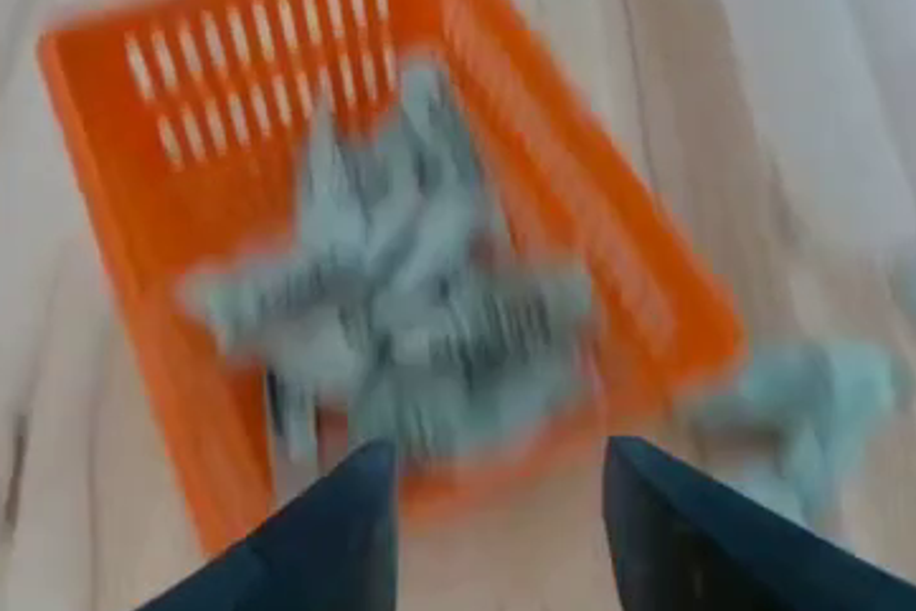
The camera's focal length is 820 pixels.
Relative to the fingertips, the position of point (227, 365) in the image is higher.
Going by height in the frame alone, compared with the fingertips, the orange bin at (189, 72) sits higher.
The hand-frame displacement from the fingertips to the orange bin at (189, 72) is 0.078 m left, 0.046 m up and 0.138 m forward.
